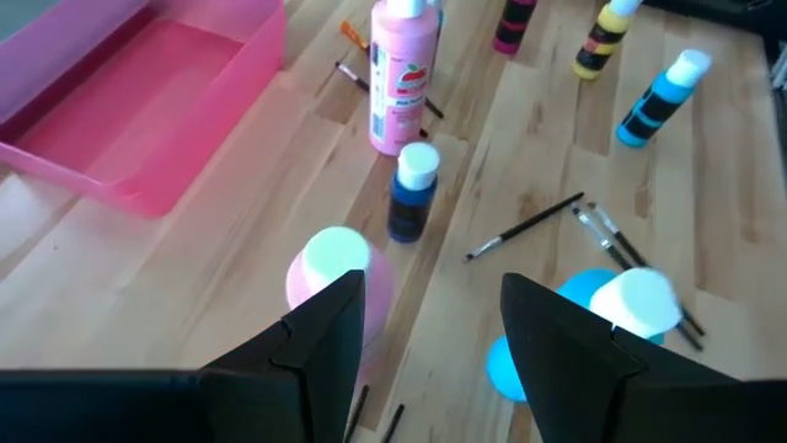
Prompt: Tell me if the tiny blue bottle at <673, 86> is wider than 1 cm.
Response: yes

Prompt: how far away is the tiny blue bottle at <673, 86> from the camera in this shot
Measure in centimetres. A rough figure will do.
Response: 36 cm.

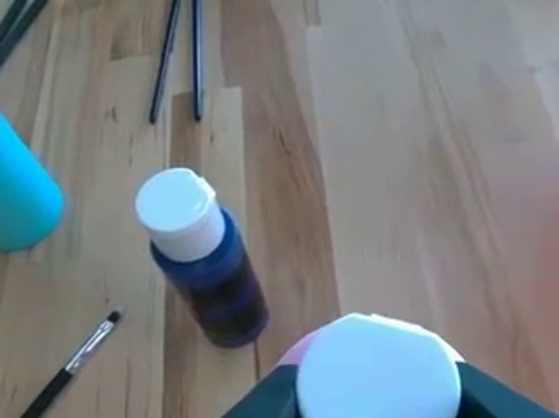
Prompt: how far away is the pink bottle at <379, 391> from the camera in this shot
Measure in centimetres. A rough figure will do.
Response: 9 cm.

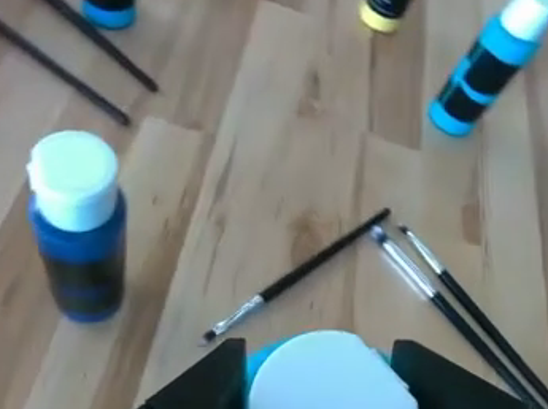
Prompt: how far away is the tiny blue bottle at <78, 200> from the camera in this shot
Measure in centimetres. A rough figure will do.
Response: 16 cm.

